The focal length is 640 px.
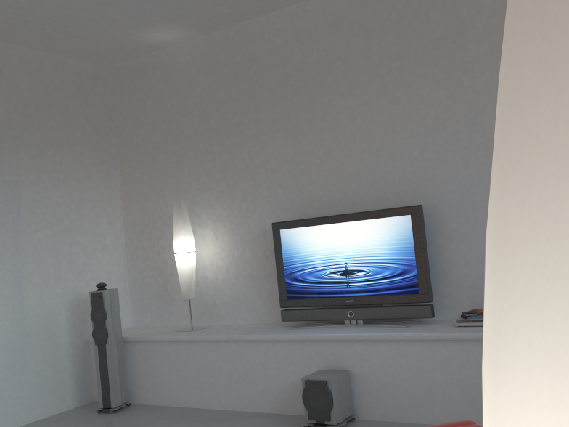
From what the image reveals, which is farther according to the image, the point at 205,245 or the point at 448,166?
the point at 205,245

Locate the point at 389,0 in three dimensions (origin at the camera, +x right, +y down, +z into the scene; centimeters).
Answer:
(86, -176, 534)

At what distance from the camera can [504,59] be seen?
0.37m

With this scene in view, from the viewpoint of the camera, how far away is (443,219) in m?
5.12

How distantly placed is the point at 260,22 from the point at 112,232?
2.68 metres

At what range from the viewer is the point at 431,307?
4953mm

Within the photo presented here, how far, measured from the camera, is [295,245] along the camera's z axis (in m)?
5.56

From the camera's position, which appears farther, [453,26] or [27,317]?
[27,317]

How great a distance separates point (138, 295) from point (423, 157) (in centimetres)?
343

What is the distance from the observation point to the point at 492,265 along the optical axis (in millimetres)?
366

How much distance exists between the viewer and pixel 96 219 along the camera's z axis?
666cm

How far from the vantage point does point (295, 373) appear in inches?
203

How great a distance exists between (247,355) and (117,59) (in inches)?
137

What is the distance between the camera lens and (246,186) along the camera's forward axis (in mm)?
6113

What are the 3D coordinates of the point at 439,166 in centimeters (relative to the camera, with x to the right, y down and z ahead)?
(123, -37, 514)

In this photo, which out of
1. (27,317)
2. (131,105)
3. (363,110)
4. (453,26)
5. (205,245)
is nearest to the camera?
(453,26)

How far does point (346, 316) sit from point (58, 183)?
3128 millimetres

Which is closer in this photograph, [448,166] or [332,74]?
[448,166]

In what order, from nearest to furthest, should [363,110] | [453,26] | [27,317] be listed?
1. [453,26]
2. [363,110]
3. [27,317]

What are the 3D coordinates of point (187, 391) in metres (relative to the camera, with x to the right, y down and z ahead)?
(-0.87, 1.59, 5.75)

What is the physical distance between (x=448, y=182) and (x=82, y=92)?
3891 mm

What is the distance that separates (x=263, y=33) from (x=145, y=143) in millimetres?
1768

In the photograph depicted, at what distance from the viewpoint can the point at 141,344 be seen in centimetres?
603
